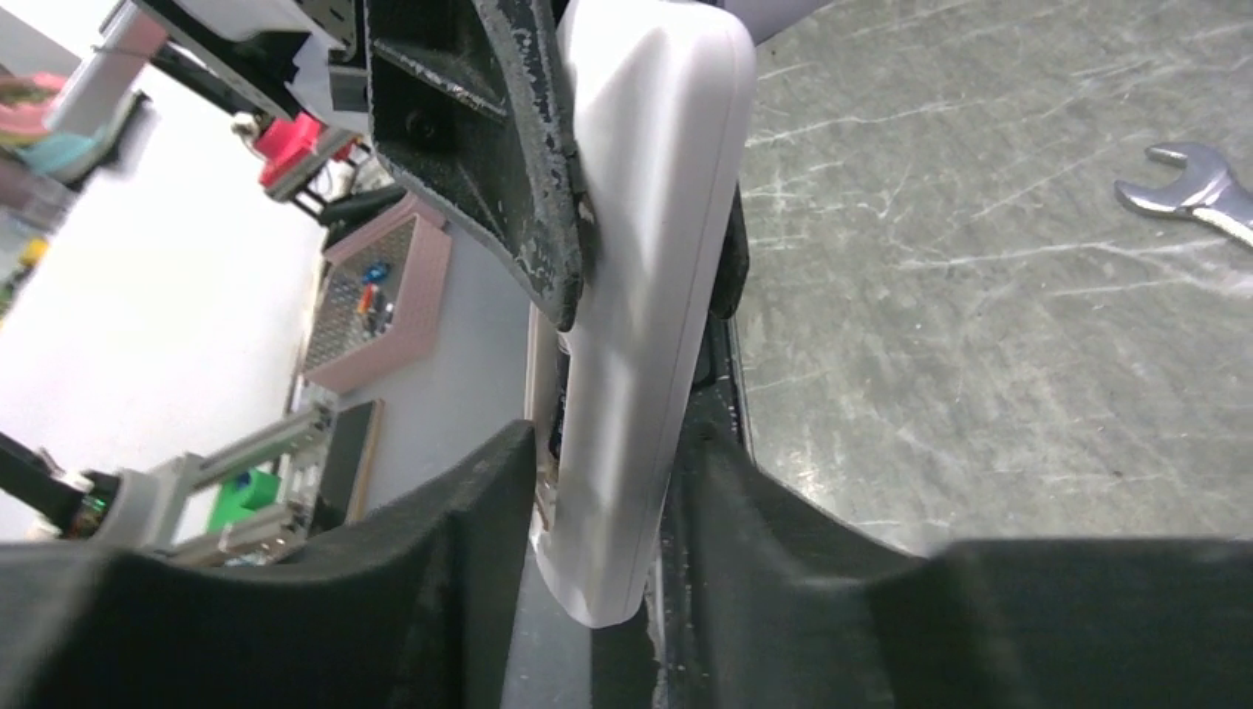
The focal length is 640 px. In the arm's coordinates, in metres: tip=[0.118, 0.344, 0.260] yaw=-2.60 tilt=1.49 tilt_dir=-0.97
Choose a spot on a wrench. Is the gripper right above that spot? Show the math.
Wrench: pixel (1207, 198)
Going straight down, the gripper lands at: (613, 431)
Gap right in the image ≈ 0.195 m
Gap up in the image ≈ 0.179 m
Image right, in the arm's axes = (cos(yaw), sin(yaw)) = (cos(-2.60), sin(-2.60)) = (-0.857, -0.516)
Image up, in the arm's axes = (-sin(yaw), cos(yaw)) = (0.516, -0.857)
Move = gap right * image right + gap up * image up = 0.195 * (-0.857, -0.516) + 0.179 * (0.516, -0.857) = (-0.075, -0.254) m
Target = tip + move = (0.118, 0.344) + (-0.075, -0.254) = (0.043, 0.090) m
Length of the move = sqrt((-0.075)^2 + (-0.254)^2) = 0.265 m
Lined up (within 0.02 m)? 0.265 >= 0.02, so no
